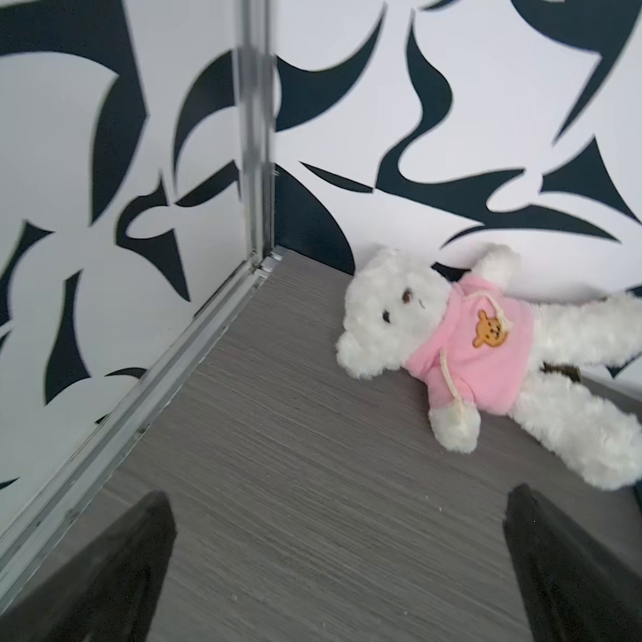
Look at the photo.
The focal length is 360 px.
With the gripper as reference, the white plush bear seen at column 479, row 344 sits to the right.
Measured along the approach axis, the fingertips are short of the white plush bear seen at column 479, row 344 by 23 centimetres.
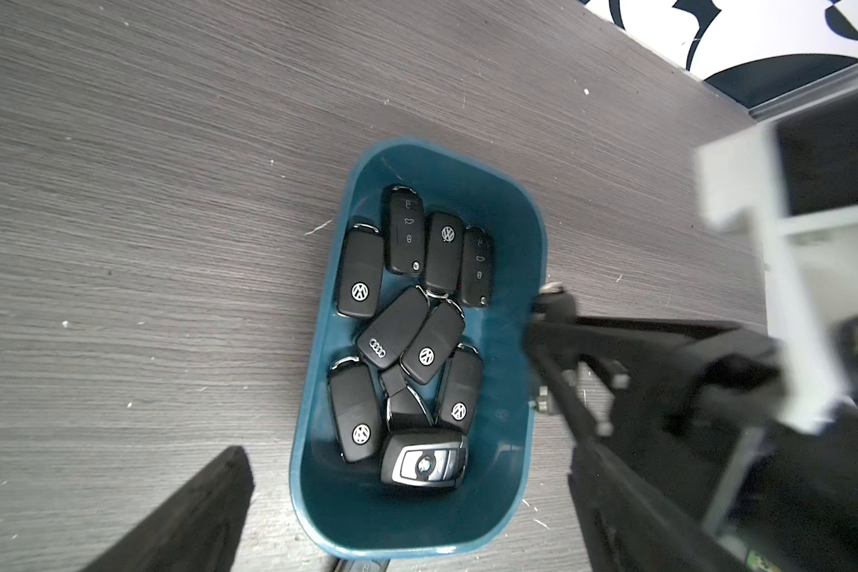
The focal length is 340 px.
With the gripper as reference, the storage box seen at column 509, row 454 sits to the right.
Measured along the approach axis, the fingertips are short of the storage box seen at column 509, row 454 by 11 centimetres.
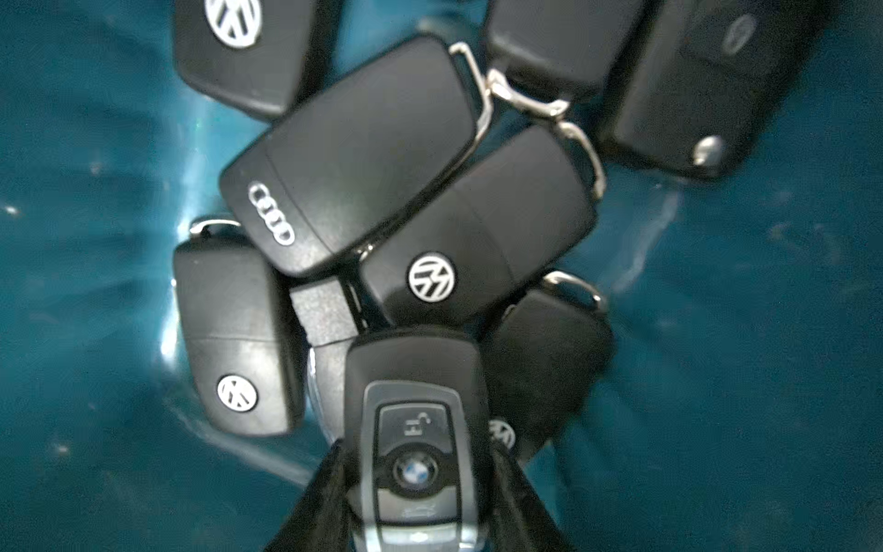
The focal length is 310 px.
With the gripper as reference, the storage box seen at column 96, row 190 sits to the left.
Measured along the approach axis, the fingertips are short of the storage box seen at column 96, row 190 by 2 centimetres.
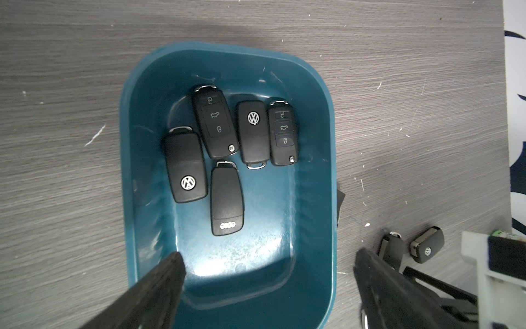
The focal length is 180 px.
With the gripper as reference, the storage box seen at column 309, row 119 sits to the right.
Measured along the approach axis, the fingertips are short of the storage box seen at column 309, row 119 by 12 centimetres.
